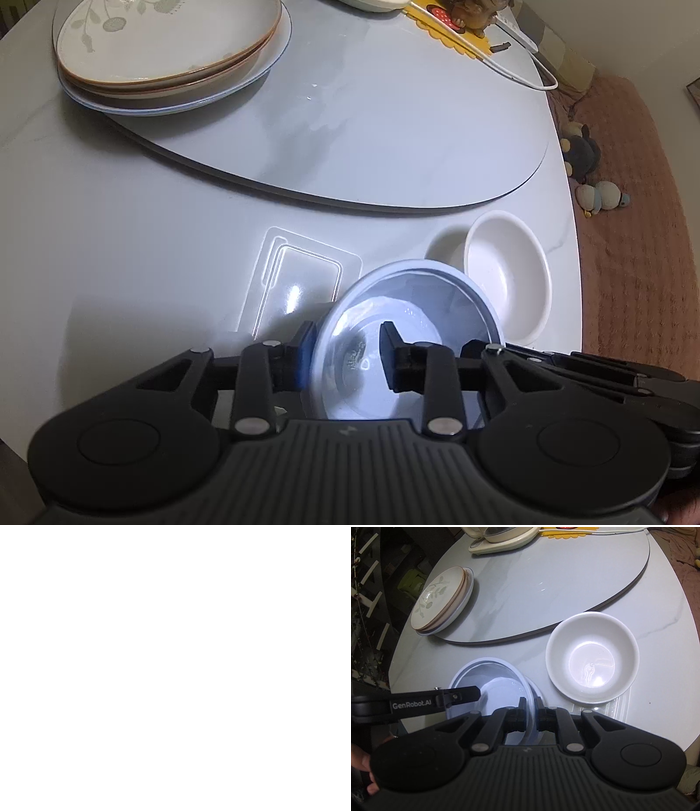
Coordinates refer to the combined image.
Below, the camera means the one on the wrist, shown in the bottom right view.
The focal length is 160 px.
> Need depth of the point at column 475, row 687 from the camera.
A: 0.547m
B: 0.969m
C: 0.309m
D: 0.174m
D
> Please verify whether the lens is less than 0.49m from the kettle at column 502, row 538.
A: Yes
B: No
A
> The point at column 628, row 549: less than 0.1m from camera?
A: Yes
B: No
B
> Which object, the point at column 472, row 730 or the point at column 492, row 671, has more distance to the camera?
A: the point at column 472, row 730
B: the point at column 492, row 671
B
> Where along the depth axis is the point at column 496, row 741, counting from the camera?
A: 0.166m
B: 0.061m
C: 0.100m
B
> The point at column 657, row 604 closer than 0.097m to the lens?
A: No
B: Yes
A
